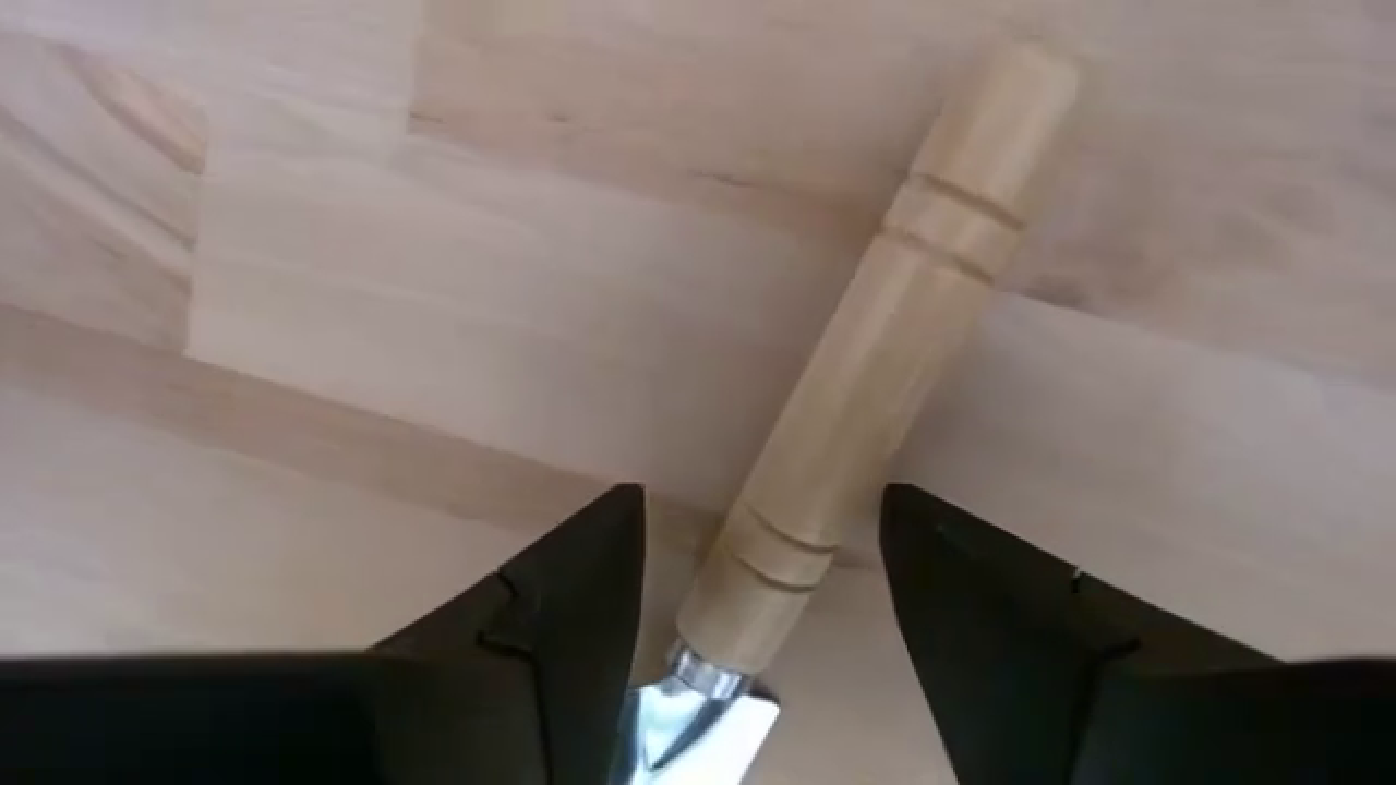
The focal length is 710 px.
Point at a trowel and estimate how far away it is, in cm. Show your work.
Pixel: (873, 380)
Edge pixels: (792, 395), (898, 451)
Size in pixels = sqrt((898 - 792)^2 + (451 - 395)^2) = 120 px
True size: about 1.7 cm
Distance = focal length * true size / size in pixels = 710 * 1.7 / 120 = 10.1 cm
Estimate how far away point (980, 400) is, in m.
0.107
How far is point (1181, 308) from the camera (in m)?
0.101
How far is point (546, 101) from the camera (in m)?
0.107
